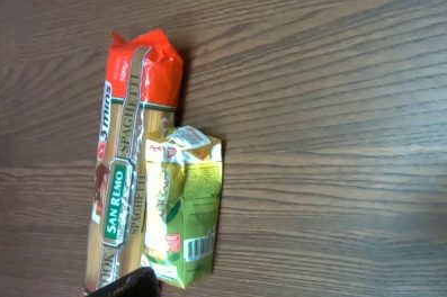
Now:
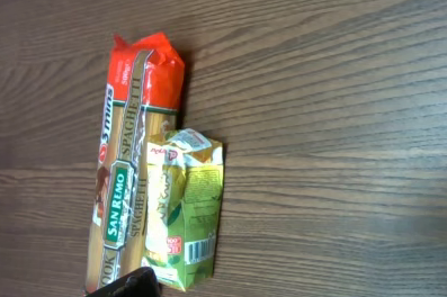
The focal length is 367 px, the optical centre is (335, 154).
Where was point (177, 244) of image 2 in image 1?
[176, 241]
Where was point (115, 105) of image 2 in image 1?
[113, 102]
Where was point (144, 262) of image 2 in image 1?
[143, 260]
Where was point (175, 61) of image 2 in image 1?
[173, 58]
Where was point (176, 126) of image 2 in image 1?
[174, 123]
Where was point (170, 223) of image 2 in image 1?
[169, 220]
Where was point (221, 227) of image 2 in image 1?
[220, 224]
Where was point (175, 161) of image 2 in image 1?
[173, 158]
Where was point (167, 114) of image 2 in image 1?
[165, 111]
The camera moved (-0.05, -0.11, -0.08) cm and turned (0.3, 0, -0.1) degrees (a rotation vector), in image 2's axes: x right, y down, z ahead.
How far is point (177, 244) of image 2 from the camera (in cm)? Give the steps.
Match in image 1: (176, 241)
Lens distortion: small
Without the rotation = (176, 241) rotated by (-0.3, 0, 0.1) degrees = (176, 243)
Shift in x = 176 − 177 = -1 px, too small to triangulate
Depth ≈ 30.8 cm
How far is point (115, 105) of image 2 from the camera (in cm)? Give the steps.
Match in image 1: (113, 102)
Lens distortion: small
Without the rotation = (113, 102) rotated by (-0.3, 0, 0.1) degrees = (113, 104)
Shift in x = 113 − 115 = -2 px, too small to triangulate
Depth ≈ 32.7 cm
